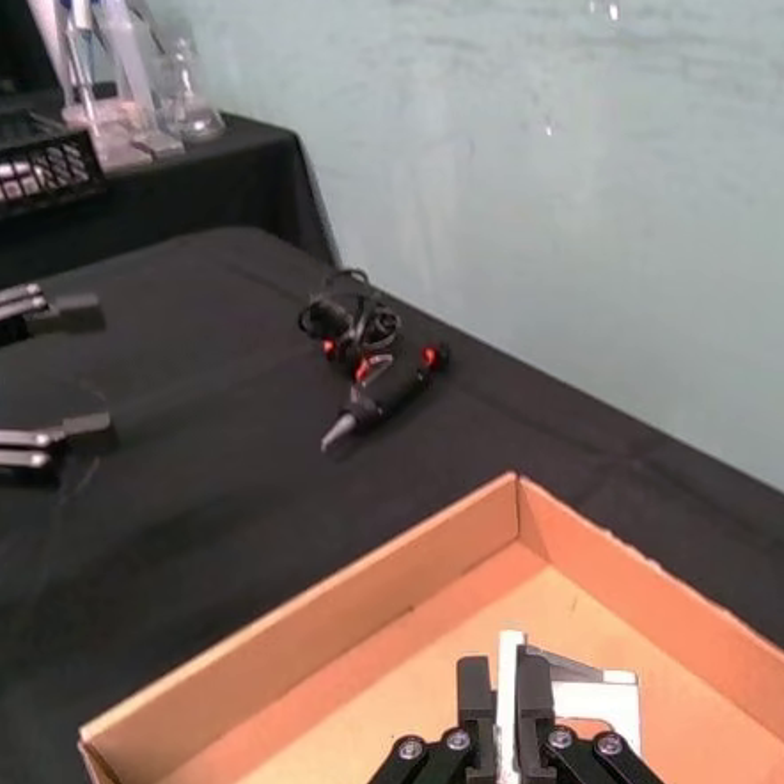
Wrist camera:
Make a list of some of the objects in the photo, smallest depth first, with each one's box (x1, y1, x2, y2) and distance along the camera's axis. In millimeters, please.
black soldering iron: [321, 344, 451, 452], 440 mm
glass flask: [160, 37, 225, 142], 1173 mm

